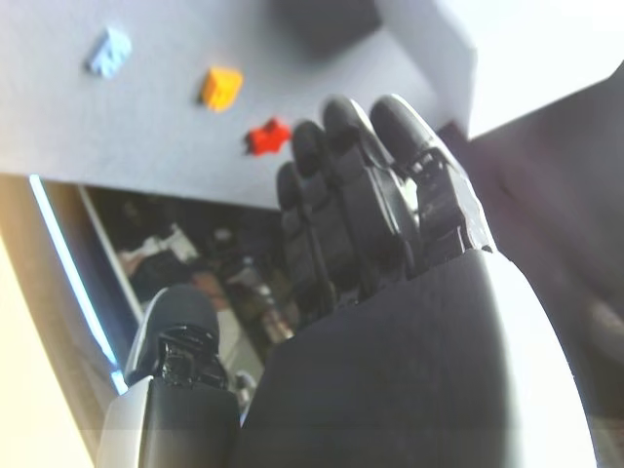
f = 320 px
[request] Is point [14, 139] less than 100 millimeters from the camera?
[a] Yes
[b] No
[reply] b
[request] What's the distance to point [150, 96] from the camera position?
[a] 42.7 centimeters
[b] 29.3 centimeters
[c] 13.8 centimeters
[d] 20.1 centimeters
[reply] b
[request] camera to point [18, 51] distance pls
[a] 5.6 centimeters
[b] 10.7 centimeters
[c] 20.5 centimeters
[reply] c
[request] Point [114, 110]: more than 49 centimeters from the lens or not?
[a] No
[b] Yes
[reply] a
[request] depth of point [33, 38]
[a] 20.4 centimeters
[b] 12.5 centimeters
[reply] a
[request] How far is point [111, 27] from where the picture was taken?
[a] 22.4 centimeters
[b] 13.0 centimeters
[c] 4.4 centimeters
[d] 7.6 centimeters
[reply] a
